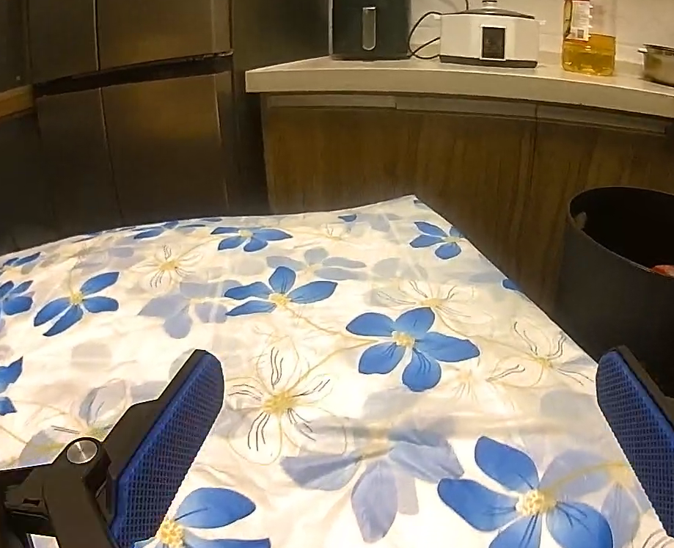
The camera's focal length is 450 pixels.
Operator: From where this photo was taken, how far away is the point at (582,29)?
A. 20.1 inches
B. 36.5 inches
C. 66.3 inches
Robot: B
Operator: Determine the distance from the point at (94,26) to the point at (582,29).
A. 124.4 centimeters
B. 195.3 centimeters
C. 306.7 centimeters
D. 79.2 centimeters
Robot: A
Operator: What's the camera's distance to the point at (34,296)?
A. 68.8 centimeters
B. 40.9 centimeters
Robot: B
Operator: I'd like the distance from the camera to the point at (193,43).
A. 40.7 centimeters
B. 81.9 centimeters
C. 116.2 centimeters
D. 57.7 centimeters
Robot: B
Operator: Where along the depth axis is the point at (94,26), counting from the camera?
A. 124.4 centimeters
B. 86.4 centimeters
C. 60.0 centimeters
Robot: B
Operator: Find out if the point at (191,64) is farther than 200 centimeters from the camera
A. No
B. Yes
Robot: A
